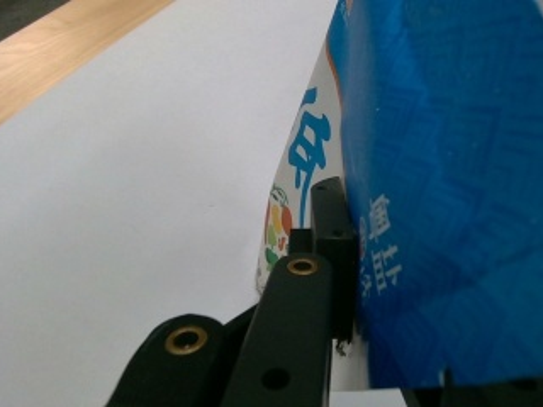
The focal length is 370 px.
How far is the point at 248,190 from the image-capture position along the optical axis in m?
0.283

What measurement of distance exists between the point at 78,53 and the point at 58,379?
0.897ft

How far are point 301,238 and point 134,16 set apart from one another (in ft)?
1.207

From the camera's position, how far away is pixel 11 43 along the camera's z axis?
0.345m

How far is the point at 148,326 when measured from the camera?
236 millimetres

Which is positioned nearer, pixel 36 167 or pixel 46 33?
pixel 36 167

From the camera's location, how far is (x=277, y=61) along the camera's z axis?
0.342 m

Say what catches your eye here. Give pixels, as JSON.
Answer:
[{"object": "blue pouch", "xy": [472, 195]}]

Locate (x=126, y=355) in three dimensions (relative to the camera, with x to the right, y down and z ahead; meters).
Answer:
(-0.086, 0.091, 0.228)

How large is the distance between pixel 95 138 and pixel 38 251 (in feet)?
0.300

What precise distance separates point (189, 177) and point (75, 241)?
0.086 metres

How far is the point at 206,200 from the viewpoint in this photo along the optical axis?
27.6cm

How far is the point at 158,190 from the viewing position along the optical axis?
276 mm

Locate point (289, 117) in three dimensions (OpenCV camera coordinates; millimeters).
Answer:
(16, -73, 316)

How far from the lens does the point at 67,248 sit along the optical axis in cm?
25.3

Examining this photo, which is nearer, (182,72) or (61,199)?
(61,199)

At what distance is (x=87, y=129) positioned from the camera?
0.292 metres

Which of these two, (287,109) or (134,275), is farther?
(287,109)
